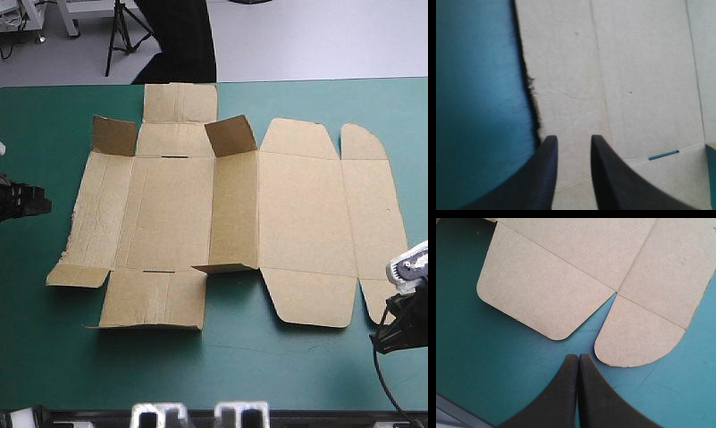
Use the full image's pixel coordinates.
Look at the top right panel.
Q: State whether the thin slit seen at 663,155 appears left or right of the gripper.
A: Right
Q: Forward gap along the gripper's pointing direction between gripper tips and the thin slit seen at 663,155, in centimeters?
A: Approx. 15 centimeters
